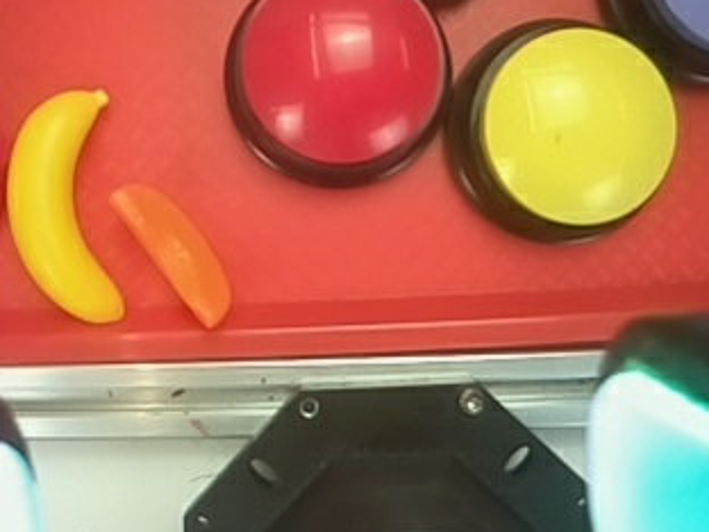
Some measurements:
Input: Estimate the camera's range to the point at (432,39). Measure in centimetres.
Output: Its depth is about 26.9 cm.
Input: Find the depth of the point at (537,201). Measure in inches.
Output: Estimated at 10.5 in.
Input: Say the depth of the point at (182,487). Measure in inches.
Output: It's roughly 11.6 in from the lens.
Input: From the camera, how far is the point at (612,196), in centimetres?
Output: The point at (612,196) sits about 26.8 cm away.
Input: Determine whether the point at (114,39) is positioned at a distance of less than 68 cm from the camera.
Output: Yes.
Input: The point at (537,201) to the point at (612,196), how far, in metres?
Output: About 0.027 m apart.
